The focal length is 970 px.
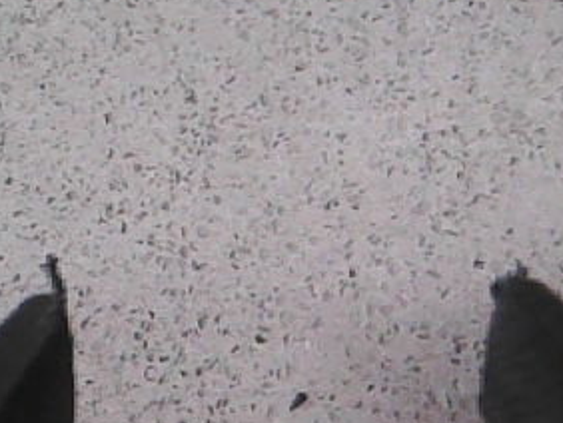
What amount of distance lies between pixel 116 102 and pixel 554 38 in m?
0.122

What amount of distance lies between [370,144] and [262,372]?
63 millimetres

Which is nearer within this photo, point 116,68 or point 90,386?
point 90,386

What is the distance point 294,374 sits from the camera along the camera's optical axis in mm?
238

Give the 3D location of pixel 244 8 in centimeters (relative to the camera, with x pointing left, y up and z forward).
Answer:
(1.1, 5.8, 27.7)

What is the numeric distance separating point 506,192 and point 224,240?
0.237ft

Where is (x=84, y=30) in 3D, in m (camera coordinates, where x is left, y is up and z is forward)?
(0.059, 0.054, 0.290)

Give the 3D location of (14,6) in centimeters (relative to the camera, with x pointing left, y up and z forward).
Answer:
(8.3, 6.3, 30.0)

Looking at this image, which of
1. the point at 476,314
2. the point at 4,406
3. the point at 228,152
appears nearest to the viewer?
the point at 4,406

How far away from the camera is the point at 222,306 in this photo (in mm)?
249

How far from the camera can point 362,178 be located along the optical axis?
0.250 meters

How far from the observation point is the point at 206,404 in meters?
0.242

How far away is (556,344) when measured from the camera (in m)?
0.098

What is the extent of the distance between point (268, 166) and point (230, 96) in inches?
0.97

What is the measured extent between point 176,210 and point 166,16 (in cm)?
6.1

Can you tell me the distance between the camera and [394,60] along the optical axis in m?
0.259

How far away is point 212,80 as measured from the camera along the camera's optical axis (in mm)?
272

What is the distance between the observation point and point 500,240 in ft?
0.774

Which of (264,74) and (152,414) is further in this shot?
(264,74)

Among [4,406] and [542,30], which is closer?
[4,406]

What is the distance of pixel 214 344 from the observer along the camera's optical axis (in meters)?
0.246

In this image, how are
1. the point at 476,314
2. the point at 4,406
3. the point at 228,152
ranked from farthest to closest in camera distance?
the point at 228,152, the point at 476,314, the point at 4,406
